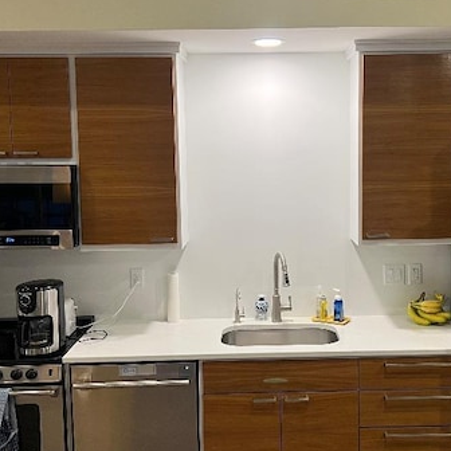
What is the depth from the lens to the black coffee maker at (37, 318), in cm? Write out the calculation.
Edges: (39, 279), (43, 356)
Real span parallel to the image plane ≈ 37.7 cm
Span in pixels = √((43 − 39)² + (356 − 279)²) = 77 px
Focal length ≈ 660 px
Depth = focal length × real span / span in pixels = 660 × 37.7 / 77 = 323.1 cm
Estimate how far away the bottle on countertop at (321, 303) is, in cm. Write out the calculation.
Edges: (321, 284), (321, 321)
Real span parallel to the image plane ≈ 21.5 cm
Span in pixels = 321 − 284 = 37 px
Depth = focal length × real span / span in pixels = 660 × 21.5 / 37 = 383.5 cm
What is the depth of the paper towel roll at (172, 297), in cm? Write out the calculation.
Edges: (173, 272), (173, 322)
Real span parallel to the image plane ≈ 29.2 cm
Span in pixels = 322 − 272 = 50 px
Depth = focal length × real span / span in pixels = 660 × 29.2 / 50 = 385.4 cm
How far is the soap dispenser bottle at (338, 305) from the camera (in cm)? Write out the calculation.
Edges: (337, 288), (338, 322)
Real span parallel to the image plane ≈ 19.5 cm
Span in pixels = √((338 − 337)² + (322 − 288)²) = 34 px
Depth = focal length × real span / span in pixels = 660 × 19.5 / 34 = 378.5 cm
